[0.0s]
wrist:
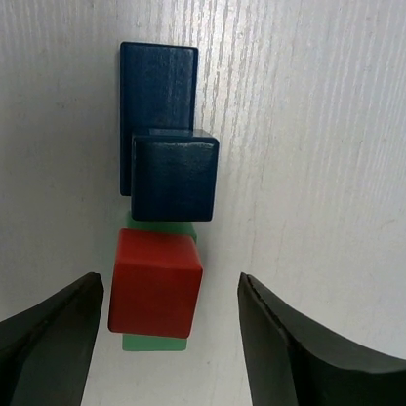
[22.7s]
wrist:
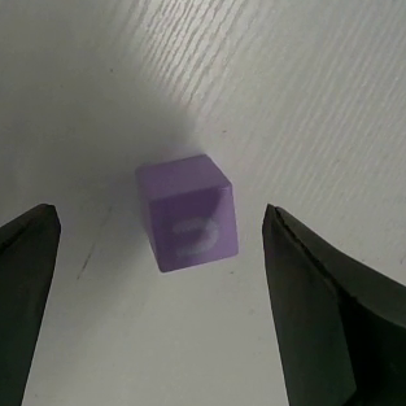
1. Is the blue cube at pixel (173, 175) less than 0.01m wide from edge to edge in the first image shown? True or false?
false
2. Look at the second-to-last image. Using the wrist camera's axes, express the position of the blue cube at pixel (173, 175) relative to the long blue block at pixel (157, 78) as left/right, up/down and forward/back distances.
right: 0.007m, down: 0.040m, back: 0.016m
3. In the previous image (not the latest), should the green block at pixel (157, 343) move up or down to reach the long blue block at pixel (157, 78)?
up
